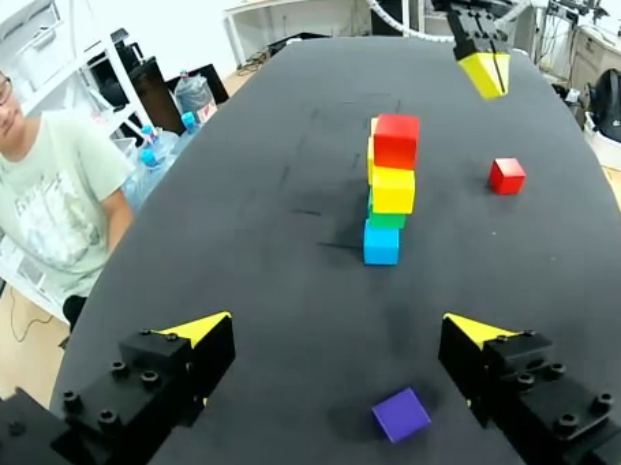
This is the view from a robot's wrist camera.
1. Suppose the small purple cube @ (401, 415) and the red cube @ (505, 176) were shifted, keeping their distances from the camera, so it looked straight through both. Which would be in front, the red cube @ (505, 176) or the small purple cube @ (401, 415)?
the small purple cube
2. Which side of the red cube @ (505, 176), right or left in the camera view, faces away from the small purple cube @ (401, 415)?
right
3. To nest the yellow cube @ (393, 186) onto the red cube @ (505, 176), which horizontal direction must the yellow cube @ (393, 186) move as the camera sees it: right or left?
right
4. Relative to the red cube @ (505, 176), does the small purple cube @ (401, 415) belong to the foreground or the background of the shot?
the foreground
